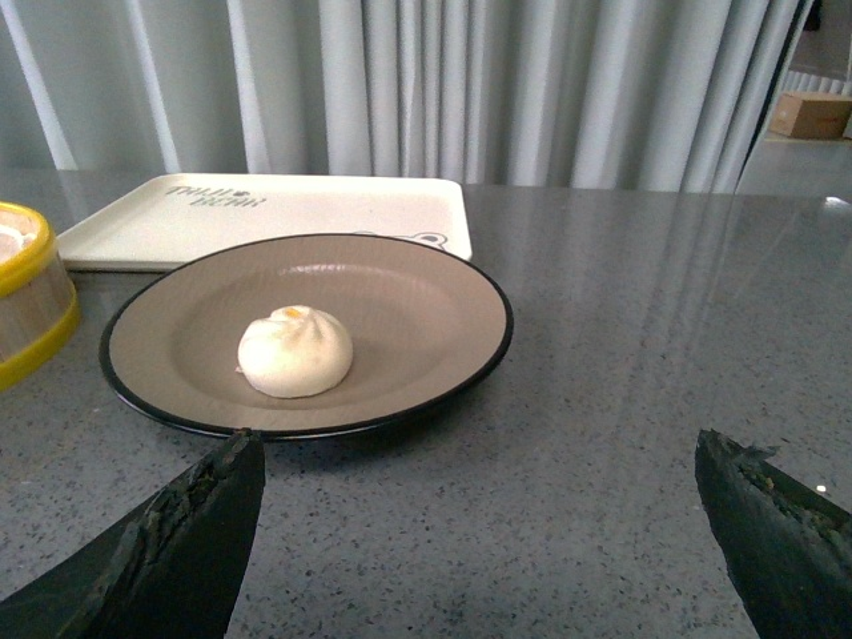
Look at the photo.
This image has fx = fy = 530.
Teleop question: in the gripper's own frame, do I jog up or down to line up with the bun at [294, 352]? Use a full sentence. For pointing at the bun at [294, 352], the required vertical shift in the gripper's own frame is down.
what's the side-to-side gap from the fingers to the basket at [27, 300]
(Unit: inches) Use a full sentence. Compared with the fingertips, the basket at [27, 300] sits off to the side by 10.0 in left.
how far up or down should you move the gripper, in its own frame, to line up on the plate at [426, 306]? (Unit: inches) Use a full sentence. The up/down move of the end effector in its own frame that lines it up with the plate at [426, 306] is 3.6 in down.
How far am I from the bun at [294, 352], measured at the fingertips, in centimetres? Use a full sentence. The straight-line distance between the gripper tips and the bun at [294, 352] is 17.5 cm.
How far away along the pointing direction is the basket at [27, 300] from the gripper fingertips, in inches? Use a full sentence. The gripper's remaining advance to be level with the basket at [27, 300] is 8.3 in.
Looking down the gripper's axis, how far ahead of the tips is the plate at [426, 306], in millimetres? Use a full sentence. The fingertips would draw level with the plate at [426, 306] after a forward move of 230 mm.
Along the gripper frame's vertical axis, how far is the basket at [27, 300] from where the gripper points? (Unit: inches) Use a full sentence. The up/down offset of the basket at [27, 300] from the tool axis, in the gripper's frame, is 3.1 in down.
